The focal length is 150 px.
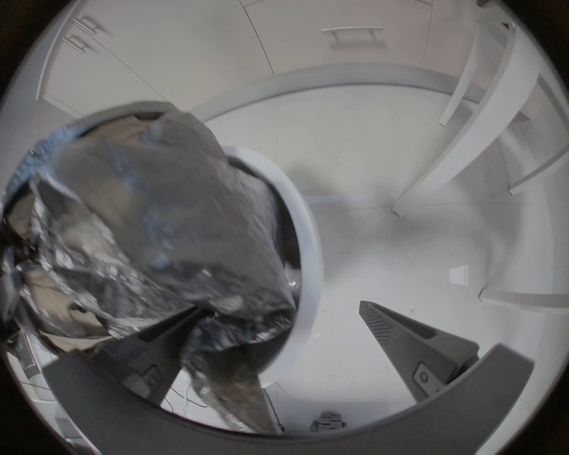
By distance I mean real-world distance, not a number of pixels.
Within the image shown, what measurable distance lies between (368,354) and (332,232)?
27.7cm

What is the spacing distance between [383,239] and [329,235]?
0.113 metres

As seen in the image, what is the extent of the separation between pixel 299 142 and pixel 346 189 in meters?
0.182

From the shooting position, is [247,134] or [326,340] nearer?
[326,340]

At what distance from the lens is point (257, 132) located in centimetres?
42.7

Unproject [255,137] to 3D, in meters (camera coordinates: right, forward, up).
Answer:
(-0.086, 0.426, 0.277)

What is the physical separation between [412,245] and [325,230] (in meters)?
0.190

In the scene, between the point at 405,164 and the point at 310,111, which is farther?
the point at 310,111

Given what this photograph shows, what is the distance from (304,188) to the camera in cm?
35.1

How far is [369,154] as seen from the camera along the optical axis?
0.320 metres

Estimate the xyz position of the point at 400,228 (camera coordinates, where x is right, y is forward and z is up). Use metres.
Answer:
(0.243, 0.273, -0.002)

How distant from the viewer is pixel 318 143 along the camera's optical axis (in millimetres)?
361

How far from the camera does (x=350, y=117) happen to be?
35.1cm

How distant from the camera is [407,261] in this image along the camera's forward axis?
25.7cm

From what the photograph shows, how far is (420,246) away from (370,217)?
125 millimetres

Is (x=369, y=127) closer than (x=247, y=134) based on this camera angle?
Yes

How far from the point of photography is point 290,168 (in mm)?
370

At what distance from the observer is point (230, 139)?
458 mm

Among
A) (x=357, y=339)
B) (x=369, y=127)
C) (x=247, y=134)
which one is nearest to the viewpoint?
(x=357, y=339)

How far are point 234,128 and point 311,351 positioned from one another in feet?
2.241

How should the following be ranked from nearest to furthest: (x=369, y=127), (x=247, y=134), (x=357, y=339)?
(x=357, y=339) → (x=369, y=127) → (x=247, y=134)

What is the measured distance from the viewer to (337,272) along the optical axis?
296mm

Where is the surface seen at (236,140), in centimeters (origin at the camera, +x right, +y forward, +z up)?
(-15.5, 44.8, 28.4)
